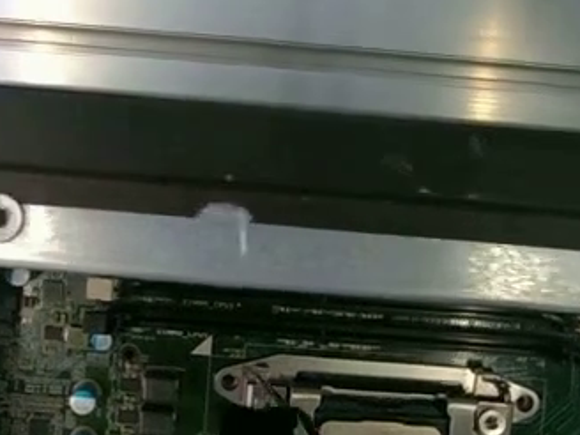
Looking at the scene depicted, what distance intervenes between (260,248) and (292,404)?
0.508 feet

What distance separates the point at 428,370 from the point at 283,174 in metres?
0.172

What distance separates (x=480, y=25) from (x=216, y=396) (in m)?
0.158

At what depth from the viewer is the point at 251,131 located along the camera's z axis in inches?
2.75

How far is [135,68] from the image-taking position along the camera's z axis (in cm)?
23.8

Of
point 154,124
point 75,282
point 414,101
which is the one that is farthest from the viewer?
point 414,101

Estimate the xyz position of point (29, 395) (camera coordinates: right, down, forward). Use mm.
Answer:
(-82, 56, 217)

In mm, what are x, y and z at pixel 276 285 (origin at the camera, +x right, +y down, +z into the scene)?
(-1, 7, 73)

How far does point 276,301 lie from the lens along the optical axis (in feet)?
0.730

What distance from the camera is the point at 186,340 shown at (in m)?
0.222

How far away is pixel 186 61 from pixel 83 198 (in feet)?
0.591

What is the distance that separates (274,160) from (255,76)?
0.593 feet

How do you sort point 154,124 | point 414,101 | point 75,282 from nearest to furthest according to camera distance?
point 154,124 → point 75,282 → point 414,101

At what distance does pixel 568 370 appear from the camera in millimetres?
237

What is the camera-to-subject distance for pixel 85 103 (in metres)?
0.068

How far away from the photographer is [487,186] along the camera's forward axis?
7.3 centimetres

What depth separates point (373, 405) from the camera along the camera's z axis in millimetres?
224

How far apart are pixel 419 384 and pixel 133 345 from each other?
90 mm

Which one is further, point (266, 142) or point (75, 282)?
point (75, 282)

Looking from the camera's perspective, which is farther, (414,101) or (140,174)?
(414,101)

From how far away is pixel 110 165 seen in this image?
0.069 metres

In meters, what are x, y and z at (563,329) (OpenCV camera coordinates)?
(0.082, 0.034, 0.226)

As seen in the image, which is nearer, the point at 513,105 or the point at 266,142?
the point at 266,142
